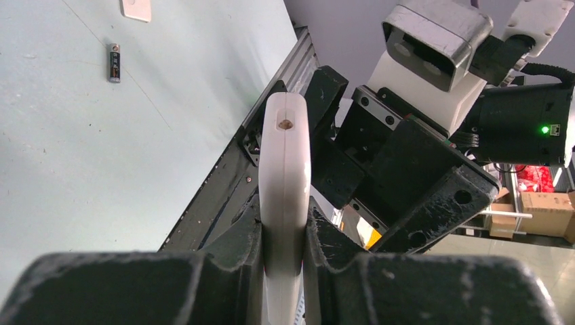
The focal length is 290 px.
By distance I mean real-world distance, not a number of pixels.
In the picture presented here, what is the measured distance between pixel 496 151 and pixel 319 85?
0.435 feet

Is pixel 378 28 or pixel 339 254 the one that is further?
pixel 378 28

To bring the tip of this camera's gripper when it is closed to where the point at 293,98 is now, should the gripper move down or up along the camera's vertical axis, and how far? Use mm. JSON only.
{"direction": "up", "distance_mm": 44}

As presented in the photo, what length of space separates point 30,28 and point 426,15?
13.01 inches

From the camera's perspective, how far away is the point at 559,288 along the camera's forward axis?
2.958 m

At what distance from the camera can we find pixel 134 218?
0.355 metres

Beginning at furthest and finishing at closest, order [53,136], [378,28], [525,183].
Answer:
[525,183] → [378,28] → [53,136]

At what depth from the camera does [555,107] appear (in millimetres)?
176

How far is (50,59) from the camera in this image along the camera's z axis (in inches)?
10.87

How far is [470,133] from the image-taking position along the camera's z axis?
20.6cm

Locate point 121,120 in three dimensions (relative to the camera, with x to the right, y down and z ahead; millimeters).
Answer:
(-196, -50, 337)

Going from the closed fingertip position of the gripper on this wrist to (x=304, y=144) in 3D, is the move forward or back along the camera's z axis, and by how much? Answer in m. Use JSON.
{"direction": "back", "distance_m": 0.052}

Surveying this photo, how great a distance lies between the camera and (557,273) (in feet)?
10.008

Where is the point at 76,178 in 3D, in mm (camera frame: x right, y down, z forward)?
(-220, 16, 298)

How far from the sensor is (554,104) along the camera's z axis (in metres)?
0.176

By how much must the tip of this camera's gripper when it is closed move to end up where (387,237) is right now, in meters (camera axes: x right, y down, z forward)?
(0.058, 0.024, 0.019)

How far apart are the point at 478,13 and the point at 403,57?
1.51 inches

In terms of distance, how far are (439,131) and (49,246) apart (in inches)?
13.89

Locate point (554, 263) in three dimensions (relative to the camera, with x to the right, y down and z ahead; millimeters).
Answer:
(2858, 1085, 3122)

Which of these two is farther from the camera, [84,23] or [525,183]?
[525,183]

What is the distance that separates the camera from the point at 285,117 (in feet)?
0.341

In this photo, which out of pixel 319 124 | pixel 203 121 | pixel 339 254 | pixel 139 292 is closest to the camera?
pixel 139 292

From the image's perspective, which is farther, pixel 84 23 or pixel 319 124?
pixel 84 23

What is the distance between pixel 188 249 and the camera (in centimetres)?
42.6

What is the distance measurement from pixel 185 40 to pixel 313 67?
428mm

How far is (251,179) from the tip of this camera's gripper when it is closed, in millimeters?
409

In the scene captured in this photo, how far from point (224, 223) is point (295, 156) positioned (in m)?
0.427
